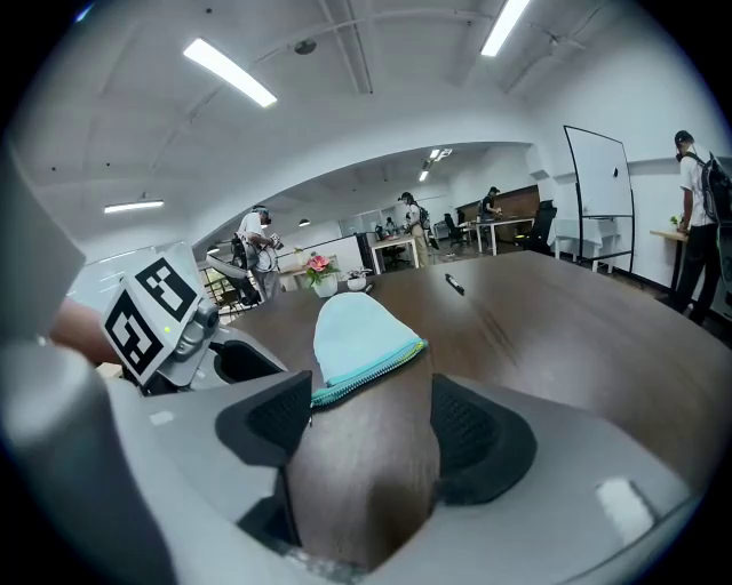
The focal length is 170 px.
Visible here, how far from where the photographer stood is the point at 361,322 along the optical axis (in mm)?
290

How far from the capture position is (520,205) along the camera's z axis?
8.441 ft

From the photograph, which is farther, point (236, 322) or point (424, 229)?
point (424, 229)

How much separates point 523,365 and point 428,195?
5.342 metres

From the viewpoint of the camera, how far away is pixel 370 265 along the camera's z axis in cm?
288.6

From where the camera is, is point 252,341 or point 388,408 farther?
point 252,341

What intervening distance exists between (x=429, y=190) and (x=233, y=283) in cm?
534.6

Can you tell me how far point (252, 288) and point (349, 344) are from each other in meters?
3.364

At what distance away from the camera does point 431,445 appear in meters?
0.109

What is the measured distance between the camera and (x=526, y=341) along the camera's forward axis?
0.175 m

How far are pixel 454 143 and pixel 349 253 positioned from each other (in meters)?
2.382

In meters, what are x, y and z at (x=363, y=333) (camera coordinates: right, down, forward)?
(-0.010, 0.069, 0.270)

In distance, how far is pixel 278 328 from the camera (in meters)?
0.417

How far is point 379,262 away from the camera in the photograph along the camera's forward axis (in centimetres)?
315.2

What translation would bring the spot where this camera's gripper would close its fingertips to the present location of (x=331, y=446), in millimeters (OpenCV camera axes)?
(-28, 90, 17)

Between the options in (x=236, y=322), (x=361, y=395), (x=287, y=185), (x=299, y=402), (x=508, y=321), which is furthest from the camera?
(x=287, y=185)

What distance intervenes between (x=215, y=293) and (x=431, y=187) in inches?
258.76

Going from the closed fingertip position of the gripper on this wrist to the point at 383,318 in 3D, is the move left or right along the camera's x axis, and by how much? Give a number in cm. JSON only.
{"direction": "right", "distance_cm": 3.3}

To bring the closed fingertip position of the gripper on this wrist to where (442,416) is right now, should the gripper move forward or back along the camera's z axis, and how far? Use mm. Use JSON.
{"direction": "back", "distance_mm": 37}

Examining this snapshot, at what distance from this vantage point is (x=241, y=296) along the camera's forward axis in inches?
115.71

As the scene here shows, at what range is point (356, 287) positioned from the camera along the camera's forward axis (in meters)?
0.549

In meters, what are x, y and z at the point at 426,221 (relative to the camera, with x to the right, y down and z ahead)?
(0.997, -1.211, 2.837)

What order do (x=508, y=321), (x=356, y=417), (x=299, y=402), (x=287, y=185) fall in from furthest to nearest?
(x=287, y=185) → (x=508, y=321) → (x=356, y=417) → (x=299, y=402)

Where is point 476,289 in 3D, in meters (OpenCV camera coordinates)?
(0.245, -0.001, 0.359)

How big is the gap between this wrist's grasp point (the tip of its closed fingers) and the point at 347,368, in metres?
0.107

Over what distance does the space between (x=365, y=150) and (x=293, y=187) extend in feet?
4.579

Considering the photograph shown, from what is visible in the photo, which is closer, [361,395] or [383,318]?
[361,395]
